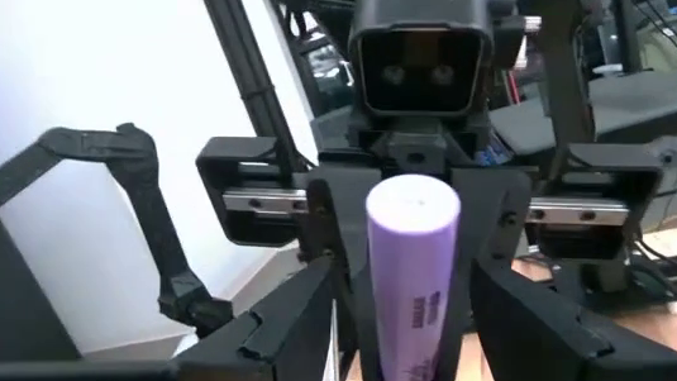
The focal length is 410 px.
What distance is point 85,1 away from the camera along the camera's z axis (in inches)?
81.70

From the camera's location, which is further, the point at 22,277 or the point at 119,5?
the point at 119,5

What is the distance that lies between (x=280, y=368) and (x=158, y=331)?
3.28 m

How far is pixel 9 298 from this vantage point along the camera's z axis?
1.70 meters

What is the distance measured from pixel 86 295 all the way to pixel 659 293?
10.784ft

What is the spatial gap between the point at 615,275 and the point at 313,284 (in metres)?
0.53

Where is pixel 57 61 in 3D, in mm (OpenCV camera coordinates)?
(-1384, -636, 2127)

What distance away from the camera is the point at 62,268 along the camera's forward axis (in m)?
2.84

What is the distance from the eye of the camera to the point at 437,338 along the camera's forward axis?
103mm

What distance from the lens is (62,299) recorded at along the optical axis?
9.612 ft

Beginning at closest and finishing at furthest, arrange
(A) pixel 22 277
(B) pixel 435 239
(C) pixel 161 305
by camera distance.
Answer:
(B) pixel 435 239 < (C) pixel 161 305 < (A) pixel 22 277

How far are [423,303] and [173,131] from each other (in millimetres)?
2355

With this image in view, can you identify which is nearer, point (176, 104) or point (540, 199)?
point (540, 199)

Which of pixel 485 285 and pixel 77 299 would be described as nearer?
pixel 485 285

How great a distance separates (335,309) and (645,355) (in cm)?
55.6

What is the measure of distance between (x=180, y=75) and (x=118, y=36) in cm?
33.1

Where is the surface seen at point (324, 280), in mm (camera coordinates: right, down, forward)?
(-3, 20, 93)

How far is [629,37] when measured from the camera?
45.17 inches

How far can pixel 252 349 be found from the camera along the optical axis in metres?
0.06

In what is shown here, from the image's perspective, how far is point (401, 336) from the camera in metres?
0.10

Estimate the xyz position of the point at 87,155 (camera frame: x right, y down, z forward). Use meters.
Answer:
(-0.331, -0.047, 0.565)

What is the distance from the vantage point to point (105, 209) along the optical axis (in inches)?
104.86

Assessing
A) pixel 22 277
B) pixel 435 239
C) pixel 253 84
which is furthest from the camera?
pixel 22 277
